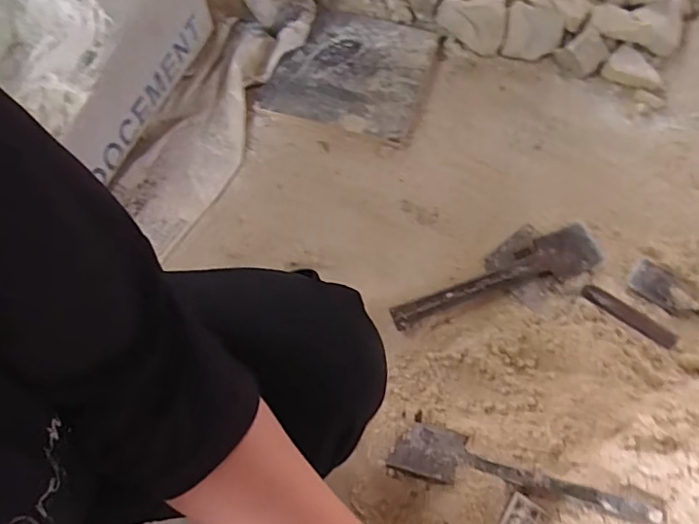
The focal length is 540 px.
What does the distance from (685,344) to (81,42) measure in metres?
0.957

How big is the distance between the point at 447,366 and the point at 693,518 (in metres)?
0.335

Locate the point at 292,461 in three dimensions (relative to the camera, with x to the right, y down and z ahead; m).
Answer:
(-0.033, 0.117, 0.310)

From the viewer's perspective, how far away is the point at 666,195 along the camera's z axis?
2.780ft

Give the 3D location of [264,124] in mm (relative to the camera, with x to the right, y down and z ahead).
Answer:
(-132, -215, 905)

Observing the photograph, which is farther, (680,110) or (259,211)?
(680,110)

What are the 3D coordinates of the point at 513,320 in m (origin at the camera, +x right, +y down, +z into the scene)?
(0.237, 0.085, 0.760)

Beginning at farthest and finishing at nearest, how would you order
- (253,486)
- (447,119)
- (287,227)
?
(447,119) → (287,227) → (253,486)

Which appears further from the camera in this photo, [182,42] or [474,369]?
[182,42]

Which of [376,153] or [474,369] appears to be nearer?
[474,369]

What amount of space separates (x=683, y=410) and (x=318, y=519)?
519 mm

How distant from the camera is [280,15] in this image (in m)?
0.954

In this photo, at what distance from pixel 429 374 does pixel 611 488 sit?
261 millimetres

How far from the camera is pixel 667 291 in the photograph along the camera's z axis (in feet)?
2.511

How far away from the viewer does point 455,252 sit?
0.817 meters

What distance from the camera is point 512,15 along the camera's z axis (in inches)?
37.86

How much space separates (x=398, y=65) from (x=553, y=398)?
1.956 ft

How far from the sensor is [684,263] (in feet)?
2.598

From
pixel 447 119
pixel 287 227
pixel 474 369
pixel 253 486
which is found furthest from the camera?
pixel 447 119

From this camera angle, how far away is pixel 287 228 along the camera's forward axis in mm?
824

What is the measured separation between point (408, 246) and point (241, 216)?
0.256 m

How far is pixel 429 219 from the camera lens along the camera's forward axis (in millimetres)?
832

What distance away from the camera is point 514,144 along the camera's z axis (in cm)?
90.3
